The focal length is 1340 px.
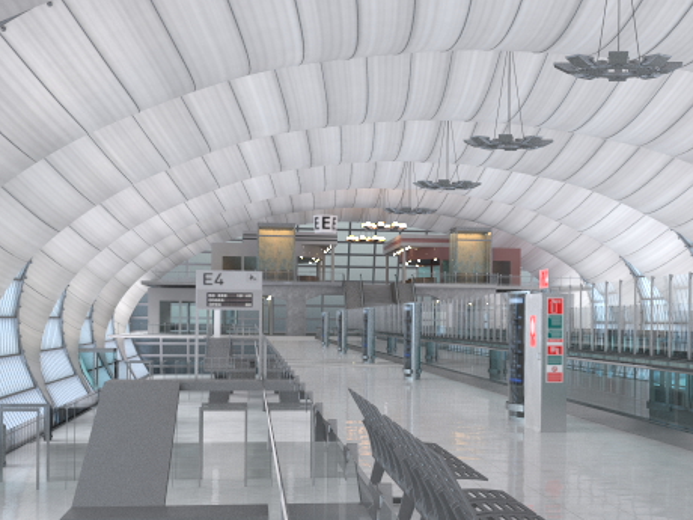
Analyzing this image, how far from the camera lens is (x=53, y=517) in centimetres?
4395

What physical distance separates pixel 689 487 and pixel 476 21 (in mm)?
37769

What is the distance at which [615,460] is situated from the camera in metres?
13.6

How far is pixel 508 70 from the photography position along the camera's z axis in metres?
63.0

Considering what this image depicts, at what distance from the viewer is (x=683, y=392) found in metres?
15.3

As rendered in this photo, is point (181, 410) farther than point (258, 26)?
Yes

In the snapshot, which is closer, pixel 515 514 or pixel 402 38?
pixel 515 514

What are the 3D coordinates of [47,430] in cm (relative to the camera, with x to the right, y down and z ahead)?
(-1108, 639, 5130)

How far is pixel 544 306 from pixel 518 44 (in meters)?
34.7

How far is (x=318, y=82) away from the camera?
6283 centimetres

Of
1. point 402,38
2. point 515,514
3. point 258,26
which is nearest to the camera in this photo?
point 515,514

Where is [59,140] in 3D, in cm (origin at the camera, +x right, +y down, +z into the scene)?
(-993, -413, 4841)

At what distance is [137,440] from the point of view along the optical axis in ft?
92.2

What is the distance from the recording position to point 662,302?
2109cm

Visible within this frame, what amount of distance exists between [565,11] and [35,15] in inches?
697

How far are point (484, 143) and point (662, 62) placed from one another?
1916 cm

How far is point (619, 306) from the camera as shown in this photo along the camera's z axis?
23.5 metres

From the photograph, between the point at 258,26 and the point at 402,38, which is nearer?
the point at 258,26

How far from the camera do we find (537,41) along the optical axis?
50.0 meters

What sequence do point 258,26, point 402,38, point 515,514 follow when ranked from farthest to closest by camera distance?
point 402,38 → point 258,26 → point 515,514

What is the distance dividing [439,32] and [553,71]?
15984 millimetres

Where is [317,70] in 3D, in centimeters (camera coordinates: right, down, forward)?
(-127, -864, 6195)

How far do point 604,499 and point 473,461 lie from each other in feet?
9.94
